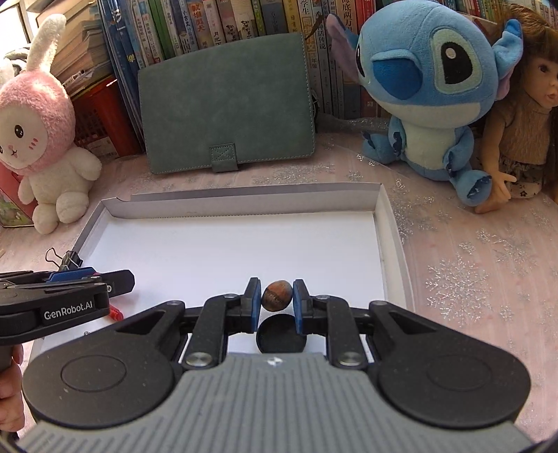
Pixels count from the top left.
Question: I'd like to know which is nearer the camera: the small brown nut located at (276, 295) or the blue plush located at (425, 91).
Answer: The small brown nut is in front.

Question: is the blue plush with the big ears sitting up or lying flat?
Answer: it's sitting up.

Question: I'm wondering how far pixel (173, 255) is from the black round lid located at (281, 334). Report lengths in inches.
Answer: Straight line: 5.0 inches.

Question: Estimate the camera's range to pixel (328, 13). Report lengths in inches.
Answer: Approximately 9.3 inches.

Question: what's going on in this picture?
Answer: a black gripper has a small brown nut at its fingertips over a white tray, with books, plush toys and a doll behind it.

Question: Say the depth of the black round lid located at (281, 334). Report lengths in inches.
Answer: It's about 6.3 inches away.

